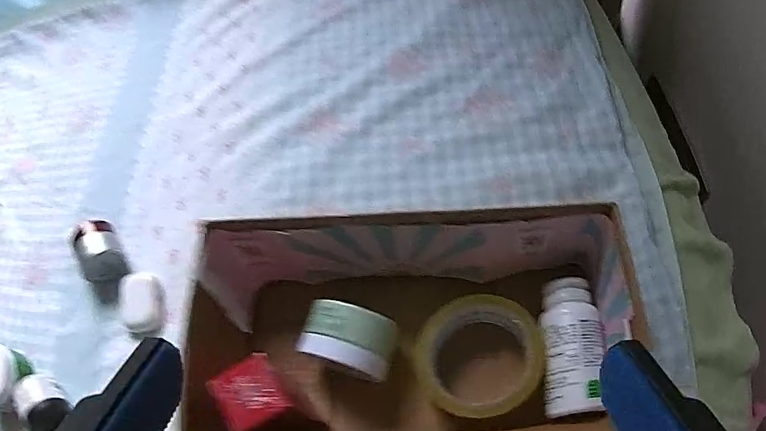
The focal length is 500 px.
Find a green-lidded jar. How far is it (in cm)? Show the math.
Pixel: (351, 335)
Endpoints: (305, 322), (392, 355)
Size in the image = √((392 − 305)² + (355 − 322)²) = 93 px
True size ≈ 6.6 cm
Depth = focal length × true size ÷ size in the image = 500 × 6.6 ÷ 93 = 35.5 cm
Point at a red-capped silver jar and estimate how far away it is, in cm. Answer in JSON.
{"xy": [100, 250], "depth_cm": 40.9}
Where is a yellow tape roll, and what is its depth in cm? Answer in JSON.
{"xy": [481, 368], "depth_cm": 36.1}
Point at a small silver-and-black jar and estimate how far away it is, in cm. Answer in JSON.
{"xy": [43, 400], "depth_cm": 33.6}
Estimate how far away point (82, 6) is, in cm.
67.0
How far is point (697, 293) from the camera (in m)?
0.378
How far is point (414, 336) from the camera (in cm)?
37.9
